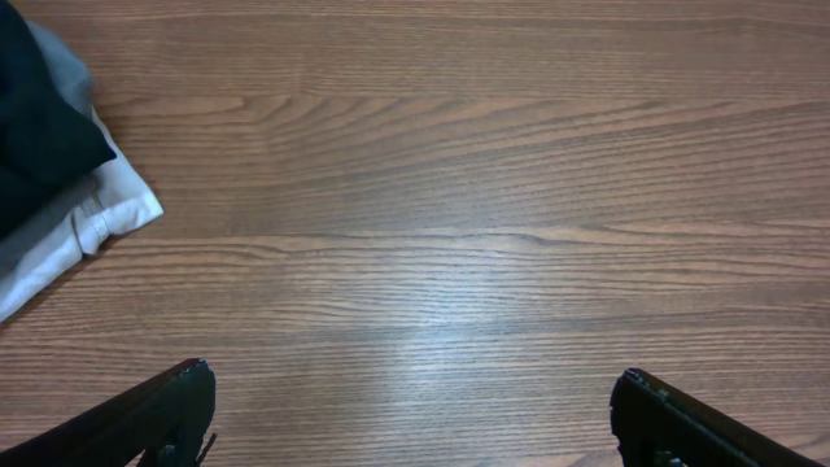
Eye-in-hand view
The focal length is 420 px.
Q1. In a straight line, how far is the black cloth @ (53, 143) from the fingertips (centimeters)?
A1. I estimate 23.9 centimeters.

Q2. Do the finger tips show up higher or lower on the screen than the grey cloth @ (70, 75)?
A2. The finger tips are lower in the 2D image.

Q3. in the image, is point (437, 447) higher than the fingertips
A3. No.

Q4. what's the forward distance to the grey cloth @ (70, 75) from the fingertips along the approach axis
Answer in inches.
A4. The grey cloth @ (70, 75): 8.2 inches.

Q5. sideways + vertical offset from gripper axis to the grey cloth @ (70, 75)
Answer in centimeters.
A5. Shift 21.7 centimeters to the left and 4.6 centimeters up.

